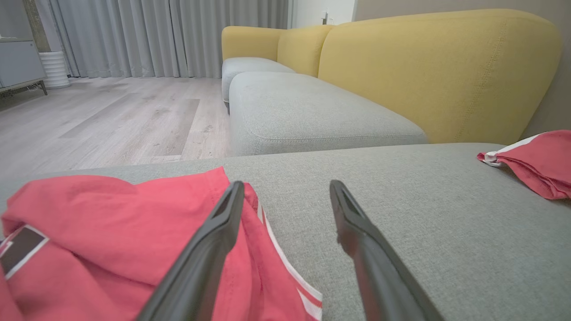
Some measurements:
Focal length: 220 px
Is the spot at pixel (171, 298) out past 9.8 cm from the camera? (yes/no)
no

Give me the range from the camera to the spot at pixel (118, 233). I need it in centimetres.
13.7 cm or so.

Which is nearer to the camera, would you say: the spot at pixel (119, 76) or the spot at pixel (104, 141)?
Going with the spot at pixel (104, 141).

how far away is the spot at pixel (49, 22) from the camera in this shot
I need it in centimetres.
Somewhere near 239.8 cm.

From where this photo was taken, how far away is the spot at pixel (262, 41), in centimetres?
Close to 241.1 cm.

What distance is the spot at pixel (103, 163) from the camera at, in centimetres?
The depth is 98.2 cm.

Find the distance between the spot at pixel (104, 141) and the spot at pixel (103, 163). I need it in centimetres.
Roughly 29.8 cm in a straight line.

